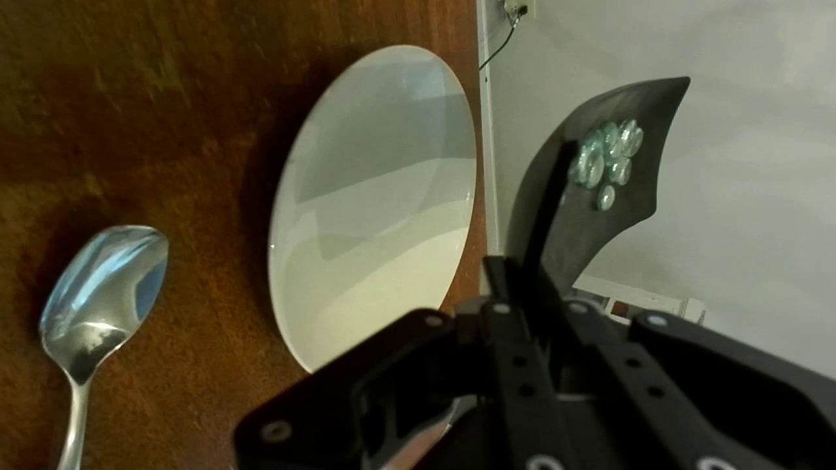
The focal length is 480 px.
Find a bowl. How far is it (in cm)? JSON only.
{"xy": [379, 196], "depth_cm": 33.2}
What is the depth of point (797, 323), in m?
1.876
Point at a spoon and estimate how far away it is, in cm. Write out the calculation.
Location: (104, 294)
Edges: (39, 319), (113, 352)
Size in pixels = √((113 - 39)² + (352 - 319)²) = 81 px
Physical size ≈ 3.1 cm
Depth = focal length × physical size / size in pixels = 480 × 3.1 / 81 = 18.4 cm
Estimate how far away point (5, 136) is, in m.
0.156
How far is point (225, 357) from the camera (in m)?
0.258
